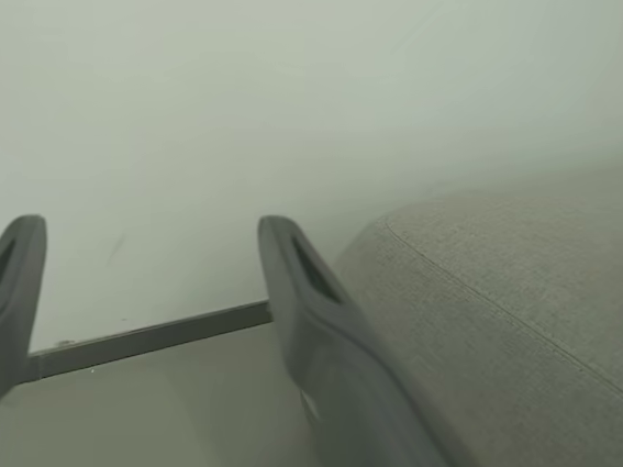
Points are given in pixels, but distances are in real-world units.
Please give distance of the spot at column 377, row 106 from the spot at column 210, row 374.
Approximately 0.456 m.
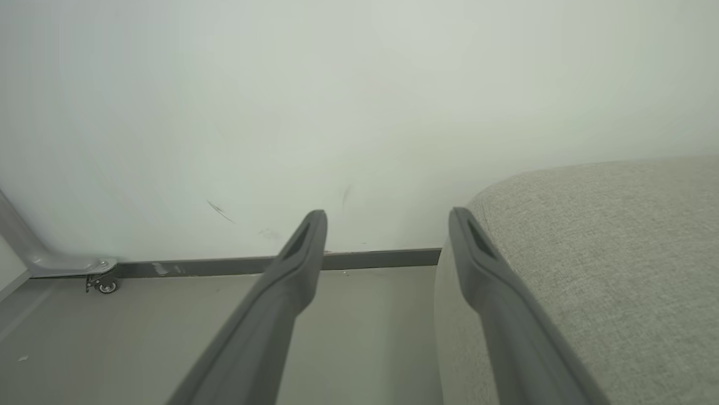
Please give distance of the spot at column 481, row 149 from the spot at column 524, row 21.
Approximately 0.186 m.
